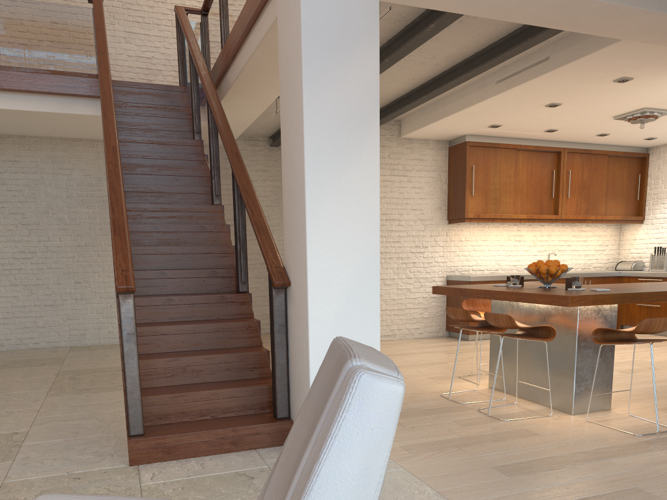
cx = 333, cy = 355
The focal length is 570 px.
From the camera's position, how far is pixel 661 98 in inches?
239

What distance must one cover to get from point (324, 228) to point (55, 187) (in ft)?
20.2

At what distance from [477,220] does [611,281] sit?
254 cm

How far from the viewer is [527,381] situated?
4.65 metres

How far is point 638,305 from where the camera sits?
8528 mm

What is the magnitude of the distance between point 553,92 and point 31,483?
5798 millimetres

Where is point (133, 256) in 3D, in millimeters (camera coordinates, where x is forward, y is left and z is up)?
(4538, 1595, 791)

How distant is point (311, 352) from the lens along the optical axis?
323cm

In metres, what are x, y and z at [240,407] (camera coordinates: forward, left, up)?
(3.75, 0.62, -0.34)

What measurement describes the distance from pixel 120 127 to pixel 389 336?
14.2 feet

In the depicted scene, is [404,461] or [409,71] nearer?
[404,461]

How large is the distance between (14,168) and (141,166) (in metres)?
3.13

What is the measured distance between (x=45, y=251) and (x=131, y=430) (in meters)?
5.64

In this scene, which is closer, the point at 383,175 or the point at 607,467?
the point at 607,467

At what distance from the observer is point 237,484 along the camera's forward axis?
301 cm

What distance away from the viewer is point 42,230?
7.80 metres

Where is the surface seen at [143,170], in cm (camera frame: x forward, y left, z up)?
(539, 180, 175)

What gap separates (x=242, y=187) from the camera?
4.09 m

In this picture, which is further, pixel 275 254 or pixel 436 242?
pixel 436 242

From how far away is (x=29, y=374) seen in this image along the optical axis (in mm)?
6149

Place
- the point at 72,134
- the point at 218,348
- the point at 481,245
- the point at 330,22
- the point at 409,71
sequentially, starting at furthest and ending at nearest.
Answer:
1. the point at 481,245
2. the point at 72,134
3. the point at 409,71
4. the point at 218,348
5. the point at 330,22

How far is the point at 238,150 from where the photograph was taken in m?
4.47

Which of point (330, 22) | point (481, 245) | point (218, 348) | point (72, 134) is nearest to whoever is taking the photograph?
point (330, 22)
